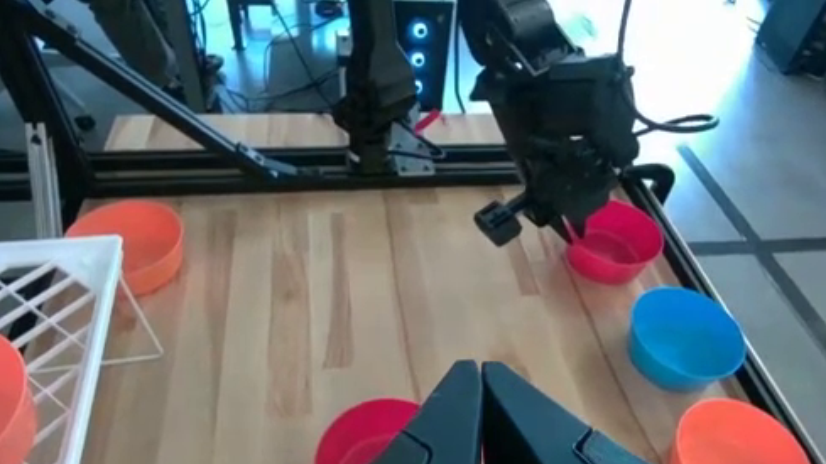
1. Does the blue mini bowl near x=688, y=345 fit in 0.081 metres of space side to side?
No.
2. Of the red mini bowl near x=620, y=243 and the blue mini bowl near x=688, y=345, which one is farther from the camera?
Farther: the red mini bowl
3. Next, the distance between the blue mini bowl near x=688, y=345 and the red mini bowl near x=620, y=243.
Straight line: 0.166 metres.
